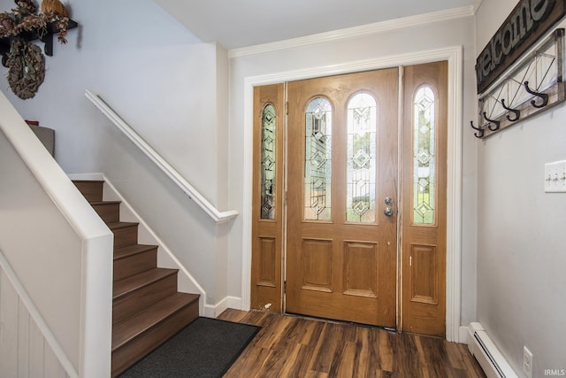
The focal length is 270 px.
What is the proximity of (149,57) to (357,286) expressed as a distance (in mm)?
2667

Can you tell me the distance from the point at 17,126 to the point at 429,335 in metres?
2.80

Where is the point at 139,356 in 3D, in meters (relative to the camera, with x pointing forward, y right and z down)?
(1.65, -0.88, 1.02)

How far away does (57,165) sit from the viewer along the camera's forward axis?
136cm

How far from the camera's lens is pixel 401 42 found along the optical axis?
1.97m

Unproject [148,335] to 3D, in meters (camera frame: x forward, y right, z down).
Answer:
(1.71, -0.85, 0.92)

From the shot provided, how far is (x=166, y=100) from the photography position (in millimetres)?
2398

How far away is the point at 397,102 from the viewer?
6.54 feet

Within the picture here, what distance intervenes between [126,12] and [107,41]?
33cm

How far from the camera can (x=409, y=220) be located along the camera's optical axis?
1.97m

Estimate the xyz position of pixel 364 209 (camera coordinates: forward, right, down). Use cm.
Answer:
(209, 63, 16)

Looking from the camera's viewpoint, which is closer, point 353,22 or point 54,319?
point 54,319

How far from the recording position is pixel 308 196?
7.35ft

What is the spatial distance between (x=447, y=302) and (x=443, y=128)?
3.95 feet

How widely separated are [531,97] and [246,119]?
183cm

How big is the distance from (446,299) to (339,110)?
5.16 ft

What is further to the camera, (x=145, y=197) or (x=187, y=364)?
(x=145, y=197)

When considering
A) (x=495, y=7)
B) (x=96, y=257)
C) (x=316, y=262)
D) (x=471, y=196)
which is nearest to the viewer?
(x=96, y=257)

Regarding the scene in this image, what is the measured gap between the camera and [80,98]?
2789 millimetres

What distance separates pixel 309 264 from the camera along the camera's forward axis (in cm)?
223

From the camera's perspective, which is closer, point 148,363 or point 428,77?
point 148,363

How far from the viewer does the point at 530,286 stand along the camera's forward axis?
46.6 inches

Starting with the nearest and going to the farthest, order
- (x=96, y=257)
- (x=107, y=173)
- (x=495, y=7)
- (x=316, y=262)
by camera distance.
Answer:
(x=96, y=257), (x=495, y=7), (x=316, y=262), (x=107, y=173)
